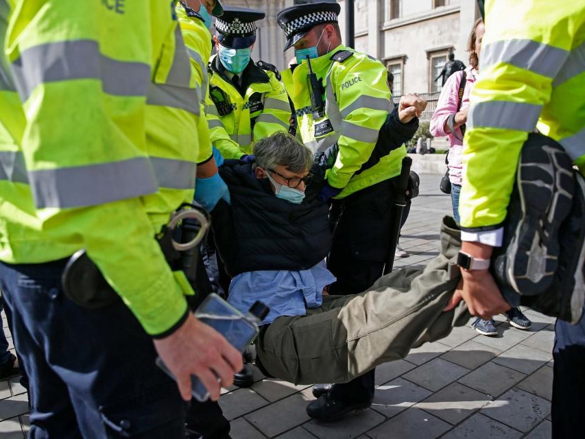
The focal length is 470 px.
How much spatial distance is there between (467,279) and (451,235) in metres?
0.20

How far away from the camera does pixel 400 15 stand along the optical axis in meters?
31.3

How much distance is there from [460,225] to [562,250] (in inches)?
11.7

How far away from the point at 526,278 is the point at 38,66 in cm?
133

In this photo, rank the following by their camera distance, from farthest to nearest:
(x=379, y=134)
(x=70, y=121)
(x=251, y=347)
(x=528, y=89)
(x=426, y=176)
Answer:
(x=426, y=176)
(x=251, y=347)
(x=379, y=134)
(x=528, y=89)
(x=70, y=121)

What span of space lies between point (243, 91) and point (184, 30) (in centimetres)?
91

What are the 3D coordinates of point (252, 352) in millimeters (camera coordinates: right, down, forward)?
(-274, 906, 3176)

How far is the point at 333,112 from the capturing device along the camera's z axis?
9.33 ft

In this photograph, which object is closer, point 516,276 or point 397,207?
point 516,276

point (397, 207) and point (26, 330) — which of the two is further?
point (397, 207)

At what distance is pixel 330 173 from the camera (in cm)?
254

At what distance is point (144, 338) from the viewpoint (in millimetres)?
1165

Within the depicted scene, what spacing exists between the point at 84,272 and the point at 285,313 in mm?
1161

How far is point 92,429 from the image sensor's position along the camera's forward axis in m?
1.17

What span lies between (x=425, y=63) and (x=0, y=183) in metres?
31.7

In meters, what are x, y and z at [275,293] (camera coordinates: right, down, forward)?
(-0.08, 0.34, 2.11)

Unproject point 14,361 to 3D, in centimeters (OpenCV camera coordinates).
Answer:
(-179, 92, 303)

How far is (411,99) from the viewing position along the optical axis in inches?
94.3

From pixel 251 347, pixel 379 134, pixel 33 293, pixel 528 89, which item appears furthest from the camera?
pixel 251 347

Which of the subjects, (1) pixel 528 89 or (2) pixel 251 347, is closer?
(1) pixel 528 89

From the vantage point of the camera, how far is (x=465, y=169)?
56.6 inches

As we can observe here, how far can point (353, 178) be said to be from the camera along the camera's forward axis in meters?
2.70

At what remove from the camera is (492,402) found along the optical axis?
254 cm
